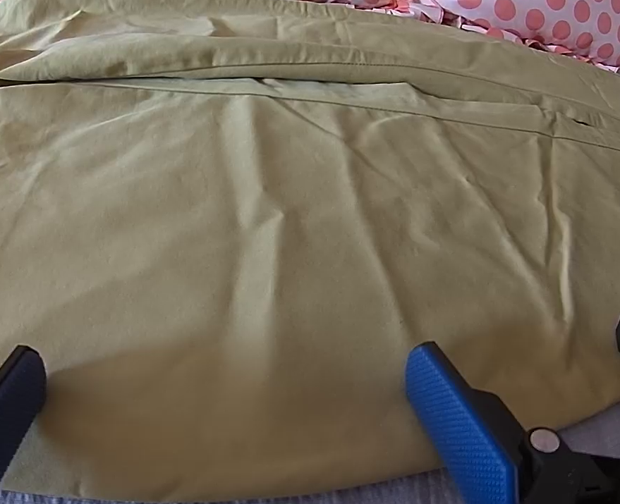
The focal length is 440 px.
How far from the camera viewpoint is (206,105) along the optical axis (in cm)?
21.6

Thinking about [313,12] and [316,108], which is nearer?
[316,108]

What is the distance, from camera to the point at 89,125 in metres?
0.193

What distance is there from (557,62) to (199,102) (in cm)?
37.8

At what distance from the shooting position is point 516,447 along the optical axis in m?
0.072

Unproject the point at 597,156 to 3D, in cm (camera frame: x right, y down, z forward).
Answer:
(19.6, -5.9, 23.9)

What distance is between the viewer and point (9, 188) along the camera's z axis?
149 millimetres

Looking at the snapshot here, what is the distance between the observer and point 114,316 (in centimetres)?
11.9

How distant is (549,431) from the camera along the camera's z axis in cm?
7.6

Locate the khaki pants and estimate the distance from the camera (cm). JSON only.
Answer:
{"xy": [202, 209], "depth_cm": 15.8}

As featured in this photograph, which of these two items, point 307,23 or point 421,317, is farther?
point 307,23

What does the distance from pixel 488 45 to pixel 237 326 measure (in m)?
0.351

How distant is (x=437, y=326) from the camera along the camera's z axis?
0.437 ft

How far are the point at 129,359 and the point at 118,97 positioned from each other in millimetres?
166

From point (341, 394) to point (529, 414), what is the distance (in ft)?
0.194

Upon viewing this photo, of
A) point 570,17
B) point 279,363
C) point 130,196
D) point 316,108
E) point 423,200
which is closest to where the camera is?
point 279,363

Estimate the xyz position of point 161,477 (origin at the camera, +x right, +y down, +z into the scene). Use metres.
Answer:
(-0.033, 0.054, 0.088)

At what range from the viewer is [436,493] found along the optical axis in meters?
0.097
